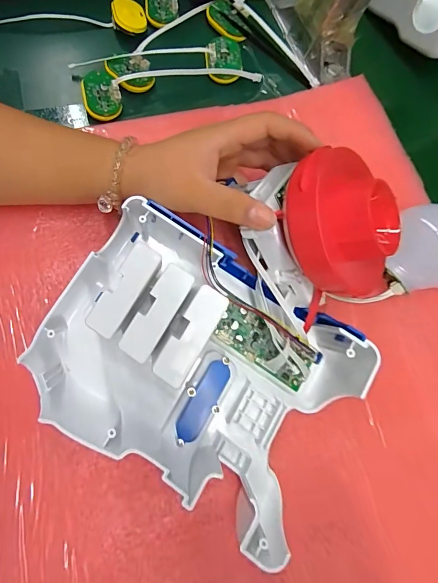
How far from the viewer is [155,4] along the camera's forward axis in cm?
31.1

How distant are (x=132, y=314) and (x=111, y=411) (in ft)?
0.26

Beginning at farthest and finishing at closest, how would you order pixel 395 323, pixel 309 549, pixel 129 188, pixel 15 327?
pixel 395 323 > pixel 309 549 > pixel 15 327 > pixel 129 188

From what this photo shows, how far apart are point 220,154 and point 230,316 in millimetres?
118

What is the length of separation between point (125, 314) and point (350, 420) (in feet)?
0.59

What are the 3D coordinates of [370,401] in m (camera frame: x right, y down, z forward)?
(0.098, 0.065, 0.316)

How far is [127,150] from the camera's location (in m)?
0.23

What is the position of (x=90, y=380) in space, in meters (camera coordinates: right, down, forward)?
(-0.094, 0.055, 0.263)

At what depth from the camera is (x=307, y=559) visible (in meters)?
0.29

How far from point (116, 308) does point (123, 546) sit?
0.15m

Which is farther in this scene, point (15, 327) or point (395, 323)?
point (395, 323)

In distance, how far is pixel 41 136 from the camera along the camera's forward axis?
0.23 meters

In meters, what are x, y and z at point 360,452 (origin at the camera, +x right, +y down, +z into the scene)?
(0.085, 0.095, 0.309)

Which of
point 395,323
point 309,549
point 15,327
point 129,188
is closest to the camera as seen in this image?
point 129,188

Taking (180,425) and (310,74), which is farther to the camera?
(310,74)

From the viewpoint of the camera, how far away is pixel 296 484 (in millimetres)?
294

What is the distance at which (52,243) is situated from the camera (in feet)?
0.88

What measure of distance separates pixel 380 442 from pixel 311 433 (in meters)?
0.05

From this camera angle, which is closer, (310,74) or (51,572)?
(51,572)

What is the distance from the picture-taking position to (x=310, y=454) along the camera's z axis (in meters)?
0.30

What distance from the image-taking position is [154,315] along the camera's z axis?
0.728 ft

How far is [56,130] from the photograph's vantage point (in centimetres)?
23.0

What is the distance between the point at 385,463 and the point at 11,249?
0.31m
